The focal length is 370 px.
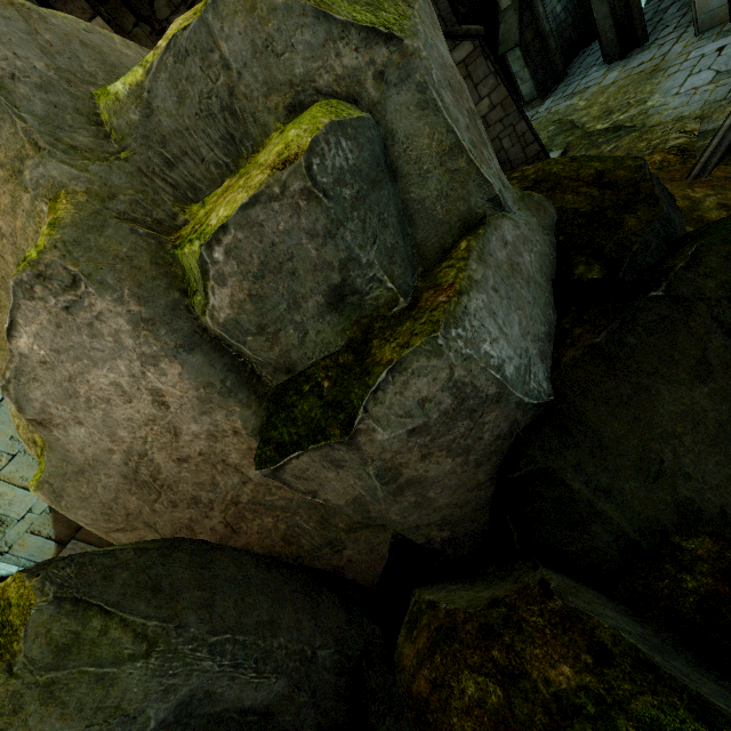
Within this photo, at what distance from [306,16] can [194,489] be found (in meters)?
4.05

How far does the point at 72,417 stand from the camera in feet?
10.1

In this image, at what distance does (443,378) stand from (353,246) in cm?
115

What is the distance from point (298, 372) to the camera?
3104mm

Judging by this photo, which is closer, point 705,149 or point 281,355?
point 281,355

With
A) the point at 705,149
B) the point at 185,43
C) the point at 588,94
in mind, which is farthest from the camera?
the point at 588,94

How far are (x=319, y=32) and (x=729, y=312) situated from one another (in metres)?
4.24

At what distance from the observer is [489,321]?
8.96ft

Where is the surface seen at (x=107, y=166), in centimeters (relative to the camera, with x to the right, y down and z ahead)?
(-208, -161, 296)

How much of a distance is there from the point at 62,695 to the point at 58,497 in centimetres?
184

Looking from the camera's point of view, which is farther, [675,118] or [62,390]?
[675,118]

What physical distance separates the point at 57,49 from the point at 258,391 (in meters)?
3.30

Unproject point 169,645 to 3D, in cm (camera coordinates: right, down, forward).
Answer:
(-131, 187, 244)

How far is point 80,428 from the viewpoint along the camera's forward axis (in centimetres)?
315

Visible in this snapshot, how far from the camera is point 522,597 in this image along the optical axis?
105 inches

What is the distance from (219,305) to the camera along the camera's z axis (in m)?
2.73

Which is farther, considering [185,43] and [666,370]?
[666,370]

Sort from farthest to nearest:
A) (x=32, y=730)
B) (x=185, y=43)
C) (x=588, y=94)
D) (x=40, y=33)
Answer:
(x=588, y=94) → (x=40, y=33) → (x=185, y=43) → (x=32, y=730)

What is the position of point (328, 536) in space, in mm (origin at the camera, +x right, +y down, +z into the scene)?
(-387, 1780, 3811)

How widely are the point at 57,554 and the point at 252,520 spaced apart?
179 inches

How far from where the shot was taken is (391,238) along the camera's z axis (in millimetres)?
2953

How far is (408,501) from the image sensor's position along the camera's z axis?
3.10 metres

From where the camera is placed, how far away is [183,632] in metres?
2.52
